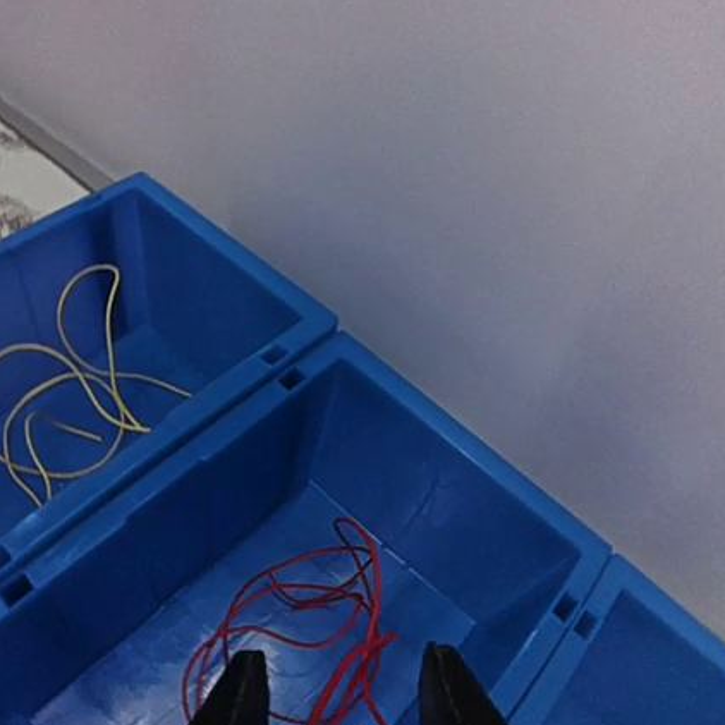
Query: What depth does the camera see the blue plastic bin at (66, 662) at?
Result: 0.222 m
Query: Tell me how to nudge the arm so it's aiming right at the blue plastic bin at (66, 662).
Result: 0.122 m left / 0.124 m down
